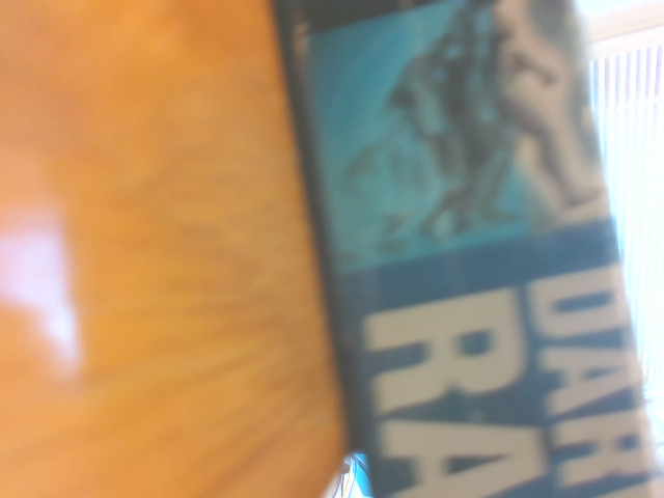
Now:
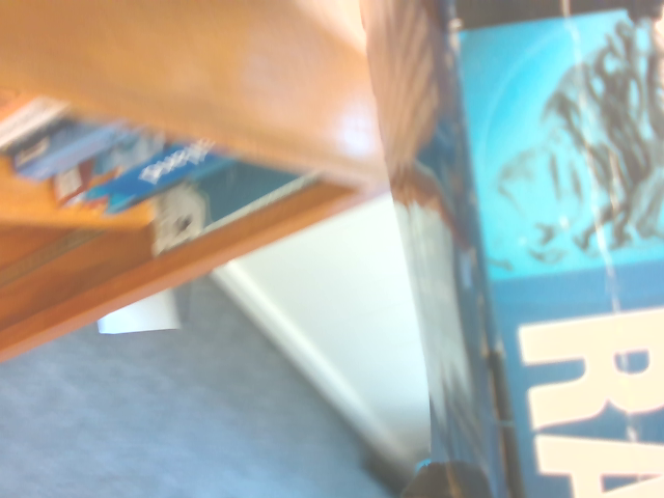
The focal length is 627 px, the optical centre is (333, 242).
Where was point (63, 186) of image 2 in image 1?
out of view
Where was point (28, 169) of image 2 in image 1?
out of view
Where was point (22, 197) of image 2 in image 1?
out of view
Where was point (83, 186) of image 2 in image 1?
out of view
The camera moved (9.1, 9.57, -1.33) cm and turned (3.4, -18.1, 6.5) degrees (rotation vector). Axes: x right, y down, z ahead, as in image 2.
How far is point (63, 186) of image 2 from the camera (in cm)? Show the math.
Match in image 1: out of view, so can't triangulate
Depth by eye ≈ 47.9 cm
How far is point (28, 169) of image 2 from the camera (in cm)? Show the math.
Match in image 1: out of view, so can't triangulate
Depth by eye ≈ 44.8 cm
